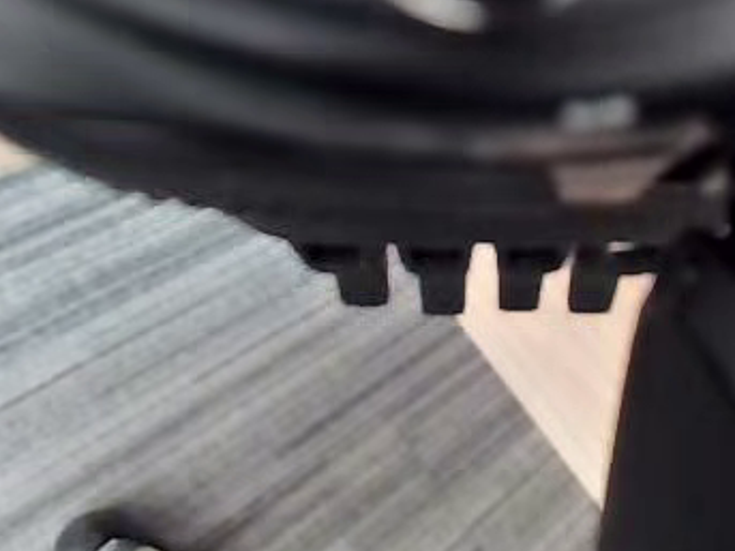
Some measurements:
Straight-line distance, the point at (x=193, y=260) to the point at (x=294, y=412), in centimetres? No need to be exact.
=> 17 centimetres
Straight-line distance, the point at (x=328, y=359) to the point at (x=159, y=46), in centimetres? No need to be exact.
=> 55 centimetres
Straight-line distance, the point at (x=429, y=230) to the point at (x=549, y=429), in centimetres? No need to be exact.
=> 55 centimetres
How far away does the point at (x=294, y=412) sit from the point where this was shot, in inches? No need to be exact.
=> 22 inches
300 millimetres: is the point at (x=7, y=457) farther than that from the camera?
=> yes
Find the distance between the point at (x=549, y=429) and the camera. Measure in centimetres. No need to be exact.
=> 57 centimetres
